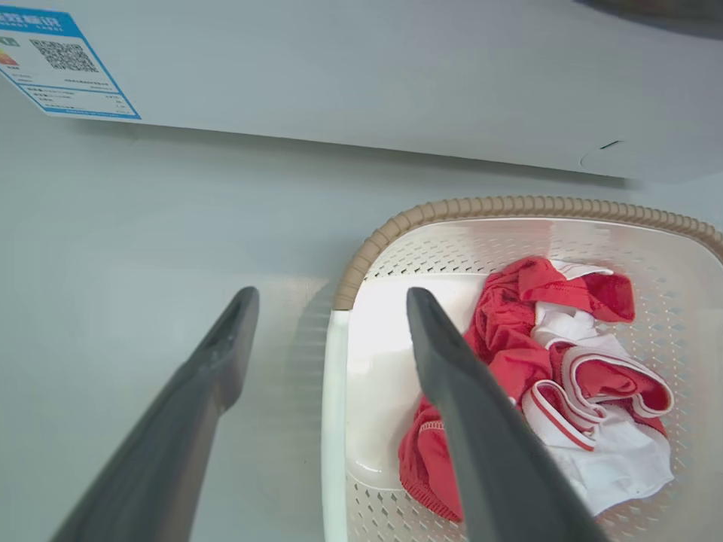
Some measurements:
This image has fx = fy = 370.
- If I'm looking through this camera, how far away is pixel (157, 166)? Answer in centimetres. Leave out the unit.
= 29.3
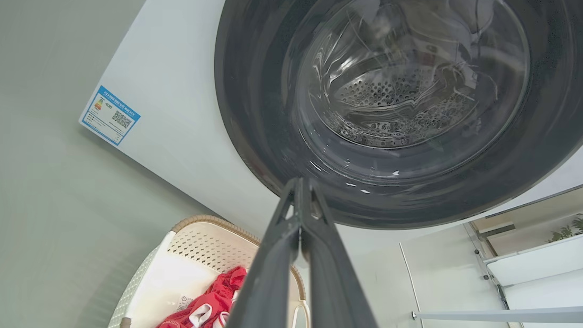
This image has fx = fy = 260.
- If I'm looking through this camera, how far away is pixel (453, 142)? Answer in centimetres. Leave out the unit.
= 40.6
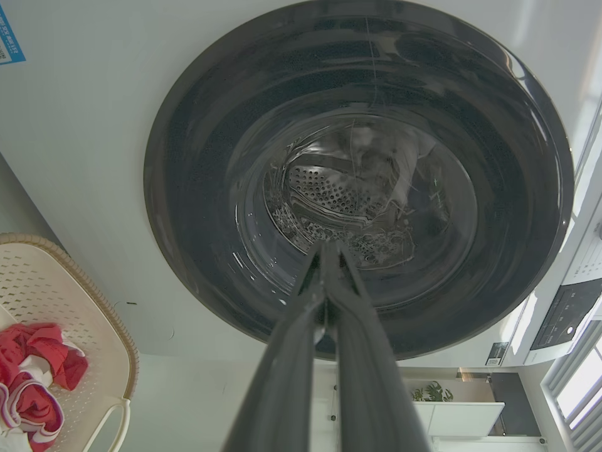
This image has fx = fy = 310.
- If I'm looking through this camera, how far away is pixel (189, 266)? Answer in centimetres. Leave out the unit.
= 44.0
